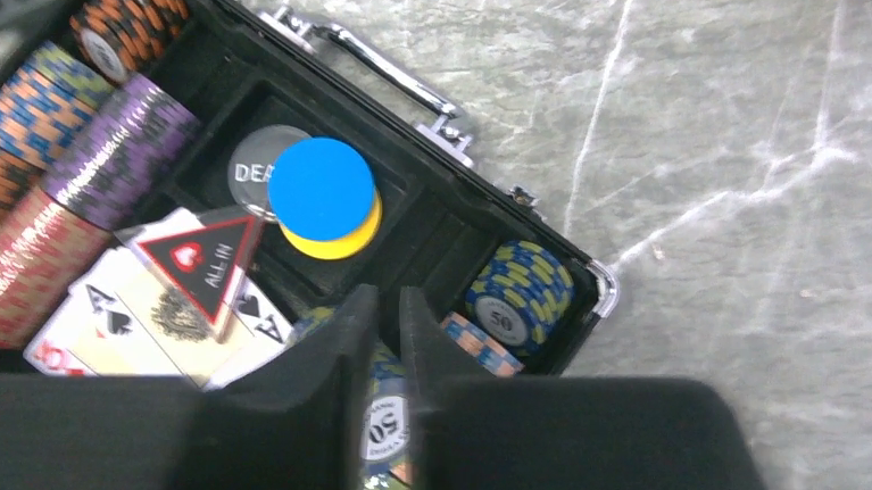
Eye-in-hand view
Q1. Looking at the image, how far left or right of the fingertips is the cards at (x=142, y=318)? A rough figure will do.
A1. 11cm to the left

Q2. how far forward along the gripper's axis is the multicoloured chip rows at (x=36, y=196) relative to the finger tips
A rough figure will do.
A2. 7cm

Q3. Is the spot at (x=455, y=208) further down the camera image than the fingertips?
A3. No

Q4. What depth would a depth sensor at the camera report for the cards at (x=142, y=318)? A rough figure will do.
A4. 22cm

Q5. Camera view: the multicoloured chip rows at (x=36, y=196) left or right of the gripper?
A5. Left

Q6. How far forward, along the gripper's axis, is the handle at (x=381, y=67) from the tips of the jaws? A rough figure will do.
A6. 15cm

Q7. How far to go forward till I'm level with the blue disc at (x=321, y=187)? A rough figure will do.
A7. 9cm

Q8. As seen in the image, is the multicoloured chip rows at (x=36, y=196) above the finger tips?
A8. Yes

